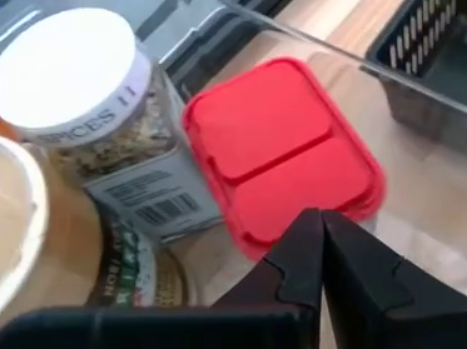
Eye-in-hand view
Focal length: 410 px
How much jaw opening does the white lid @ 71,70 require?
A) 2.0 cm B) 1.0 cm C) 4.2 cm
C
